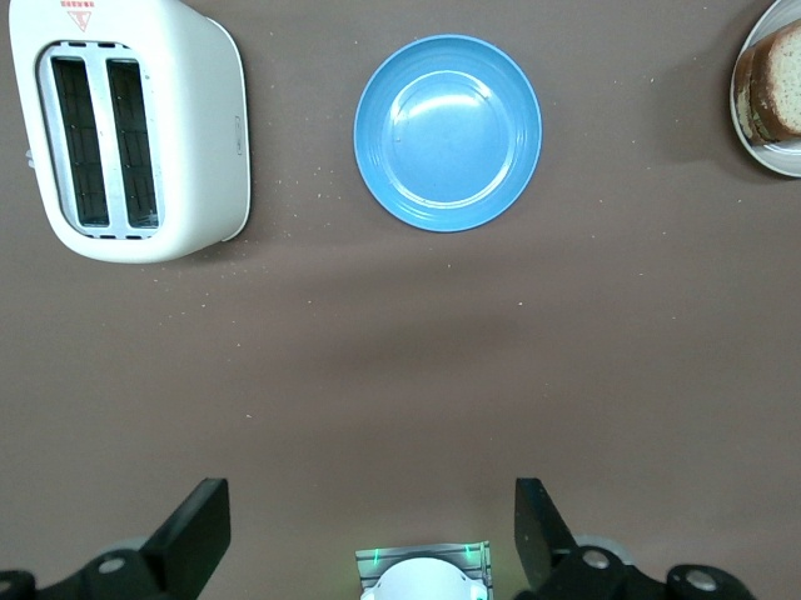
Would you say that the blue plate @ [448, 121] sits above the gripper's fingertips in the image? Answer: Yes.
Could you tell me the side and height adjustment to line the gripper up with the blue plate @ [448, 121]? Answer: 5.7 centimeters to the right and 22.9 centimeters up.
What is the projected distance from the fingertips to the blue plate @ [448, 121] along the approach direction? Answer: 38.0 centimeters.
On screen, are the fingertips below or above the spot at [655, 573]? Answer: Above.
